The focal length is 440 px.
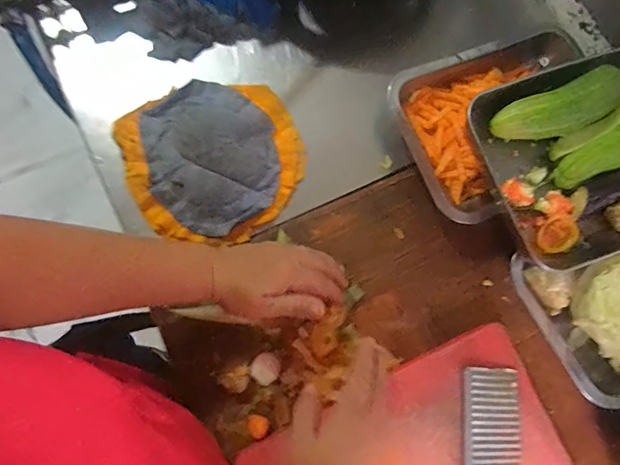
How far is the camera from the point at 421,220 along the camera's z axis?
495mm

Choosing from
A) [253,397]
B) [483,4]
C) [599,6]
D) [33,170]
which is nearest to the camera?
[253,397]

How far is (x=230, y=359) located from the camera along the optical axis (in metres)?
0.439

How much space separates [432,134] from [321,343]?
0.882ft

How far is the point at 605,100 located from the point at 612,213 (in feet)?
0.404

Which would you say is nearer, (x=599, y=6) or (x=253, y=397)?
(x=253, y=397)

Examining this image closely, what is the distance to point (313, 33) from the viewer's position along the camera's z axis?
54.8 cm

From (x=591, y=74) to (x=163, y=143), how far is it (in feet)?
1.559

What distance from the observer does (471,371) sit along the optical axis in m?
0.433

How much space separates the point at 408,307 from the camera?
470mm

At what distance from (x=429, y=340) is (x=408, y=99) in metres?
0.277

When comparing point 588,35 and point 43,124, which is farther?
point 43,124

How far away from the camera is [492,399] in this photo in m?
0.427

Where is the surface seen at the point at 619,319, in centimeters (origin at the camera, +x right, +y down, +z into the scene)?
(29.1, 8.2, 39.4)

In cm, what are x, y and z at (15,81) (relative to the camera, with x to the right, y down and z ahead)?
(-91.0, -46.9, 143.1)

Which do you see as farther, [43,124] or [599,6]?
[43,124]

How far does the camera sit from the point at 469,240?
0.497 meters

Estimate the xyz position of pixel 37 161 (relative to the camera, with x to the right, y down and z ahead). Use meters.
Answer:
(-0.799, -0.209, 1.355)

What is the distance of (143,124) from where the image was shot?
0.497 metres

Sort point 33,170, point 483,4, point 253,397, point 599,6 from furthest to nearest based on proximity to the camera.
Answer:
1. point 33,170
2. point 483,4
3. point 599,6
4. point 253,397

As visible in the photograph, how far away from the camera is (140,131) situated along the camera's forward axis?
49.4cm

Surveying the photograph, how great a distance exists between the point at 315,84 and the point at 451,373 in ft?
1.165

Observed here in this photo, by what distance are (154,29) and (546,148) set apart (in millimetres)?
473
